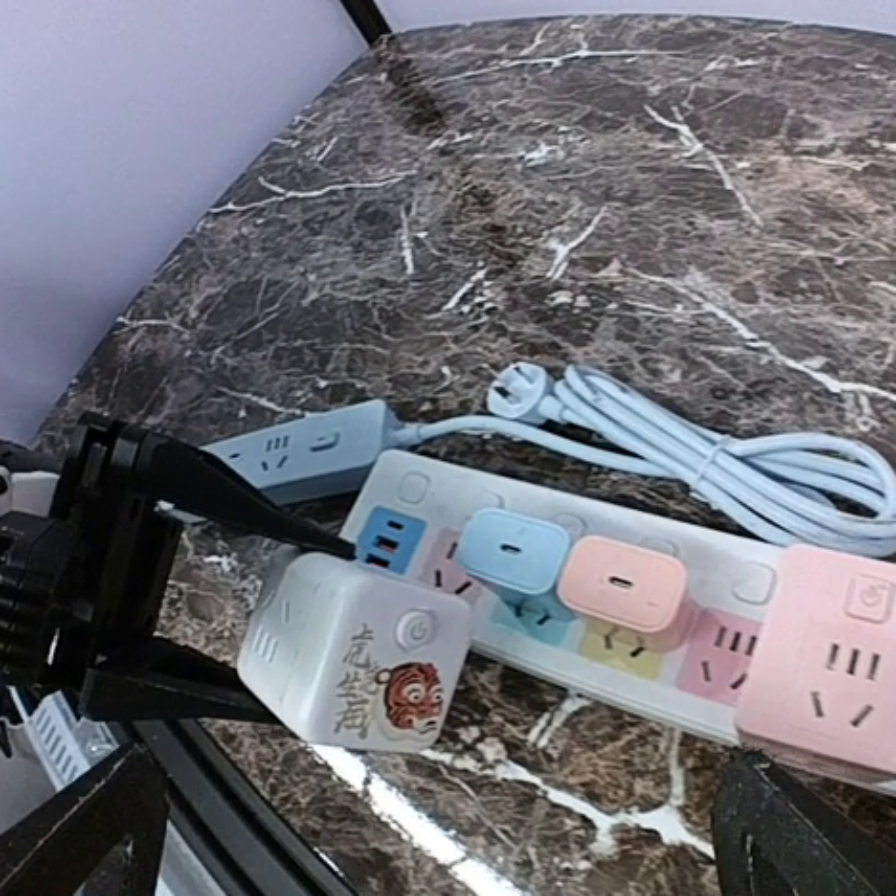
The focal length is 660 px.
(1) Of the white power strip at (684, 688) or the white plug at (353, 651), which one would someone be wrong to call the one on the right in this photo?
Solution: The white plug
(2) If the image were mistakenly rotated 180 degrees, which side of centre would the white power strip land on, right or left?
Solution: Left
